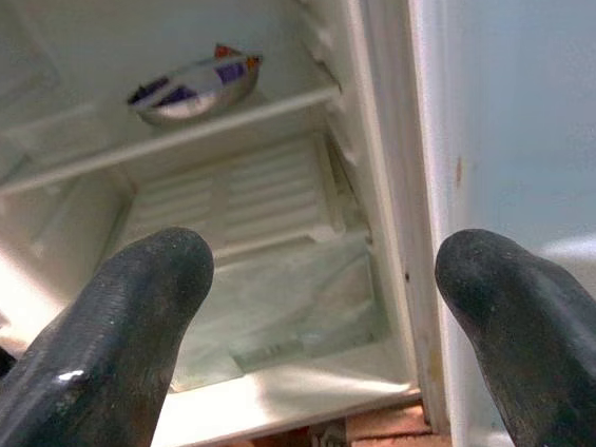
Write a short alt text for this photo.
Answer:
Gripper in front of an open, nearly empty fridge
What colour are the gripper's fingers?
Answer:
Black
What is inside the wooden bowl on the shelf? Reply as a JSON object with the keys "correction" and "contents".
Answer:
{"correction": "The bowl is shiny metal, not wooden.", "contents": "small items that look like purple and orange wrappers or packets"}
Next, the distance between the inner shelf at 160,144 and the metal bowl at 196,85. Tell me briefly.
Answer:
approx 76 mm
